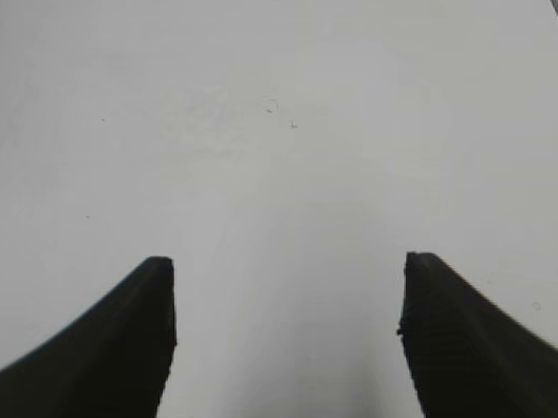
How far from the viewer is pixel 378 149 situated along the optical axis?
1.479ft

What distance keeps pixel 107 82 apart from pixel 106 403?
0.445 meters

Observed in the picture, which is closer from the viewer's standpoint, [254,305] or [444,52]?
[254,305]

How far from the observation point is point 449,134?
464 millimetres

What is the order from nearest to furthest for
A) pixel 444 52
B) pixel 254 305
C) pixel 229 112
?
pixel 254 305 → pixel 229 112 → pixel 444 52

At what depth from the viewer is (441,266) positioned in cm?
10.9

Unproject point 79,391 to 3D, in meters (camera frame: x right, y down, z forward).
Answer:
(-0.027, 0.024, 0.072)

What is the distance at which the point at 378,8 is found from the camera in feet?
1.860

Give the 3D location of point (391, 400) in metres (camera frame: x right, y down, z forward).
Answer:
(0.071, 0.121, 0.333)

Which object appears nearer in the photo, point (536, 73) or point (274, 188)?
point (274, 188)

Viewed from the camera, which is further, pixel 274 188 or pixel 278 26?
pixel 278 26

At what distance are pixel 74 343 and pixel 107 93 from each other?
42.7cm

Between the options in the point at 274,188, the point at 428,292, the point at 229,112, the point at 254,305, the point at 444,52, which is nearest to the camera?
the point at 428,292

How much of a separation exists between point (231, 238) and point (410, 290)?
0.942ft

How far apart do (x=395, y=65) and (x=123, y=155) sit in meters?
0.278

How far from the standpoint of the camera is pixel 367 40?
0.535 metres

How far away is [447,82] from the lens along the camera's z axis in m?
0.504

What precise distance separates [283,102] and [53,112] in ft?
0.660

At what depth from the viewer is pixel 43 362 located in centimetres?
8.0

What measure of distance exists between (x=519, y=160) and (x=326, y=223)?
0.617 feet

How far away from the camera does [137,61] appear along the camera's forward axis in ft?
1.635

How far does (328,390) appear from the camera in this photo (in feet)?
1.100

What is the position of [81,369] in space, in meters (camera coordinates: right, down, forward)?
(-0.028, 0.023, 0.077)
